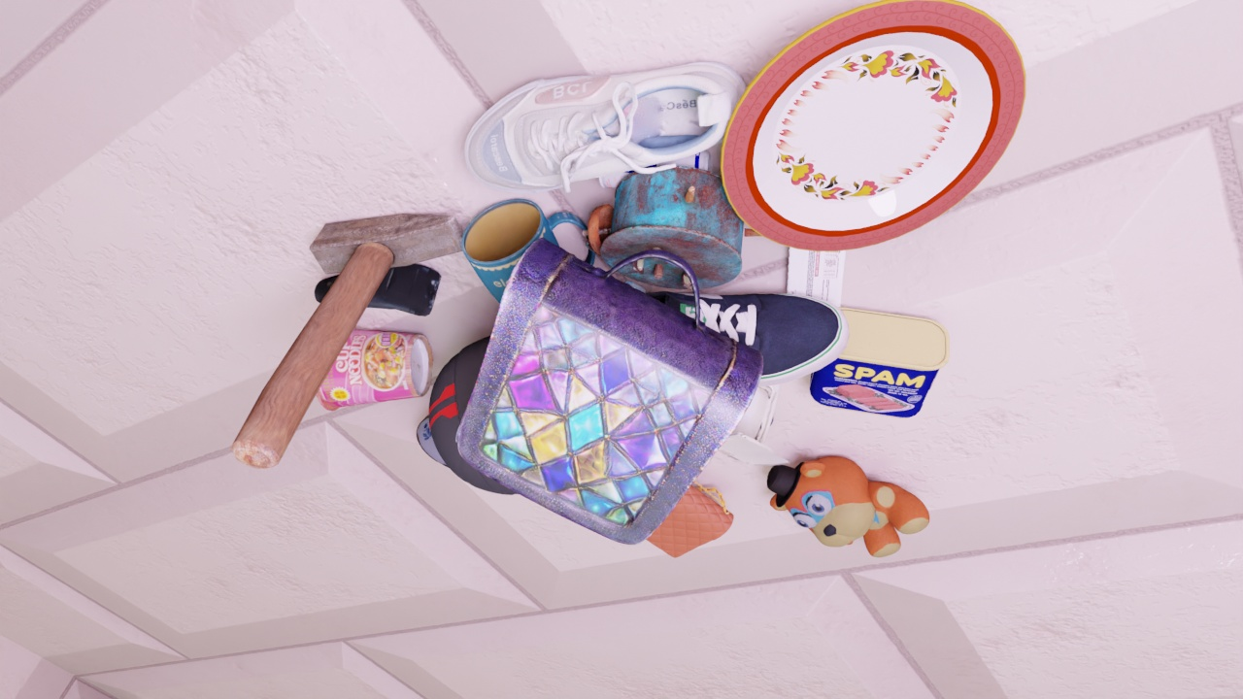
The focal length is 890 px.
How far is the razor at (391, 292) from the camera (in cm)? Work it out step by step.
Edge pixels: (317, 283), (435, 300)
Actual size across the line of sight ~ 12.6 cm
Size in the image = sqrt((435 - 317)**2 + (300 - 283)**2) = 119 px
Depth = focal length * actual size / size in the image = 890 * 12.6 / 119 = 94.2 cm
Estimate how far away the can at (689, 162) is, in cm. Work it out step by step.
Edge pixels: (598, 181), (709, 160)
Actual size across the line of sight ~ 9.7 cm
Size in the image = sqrt((709 - 598)**2 + (181 - 160)**2) = 113 px
Depth = focal length * actual size / size in the image = 890 * 9.7 / 113 = 76.4 cm
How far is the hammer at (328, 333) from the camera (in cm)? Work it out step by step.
Edge pixels: (449, 215), (239, 462)
Actual size across the line of sight ~ 28.8 cm
Size in the image = sqrt((449 - 239)**2 + (462 - 215)**2) = 324 px
Depth = focal length * actual size / size in the image = 890 * 28.8 / 324 = 79.1 cm
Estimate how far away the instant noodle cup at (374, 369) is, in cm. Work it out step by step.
Edge pixels: (318, 393), (431, 375)
Actual size across the line of sight ~ 12.8 cm
Size in the image = sqrt((431 - 318)**2 + (393 - 375)**2) = 114 px
Depth = focal length * actual size / size in the image = 890 * 12.8 / 114 = 99.9 cm
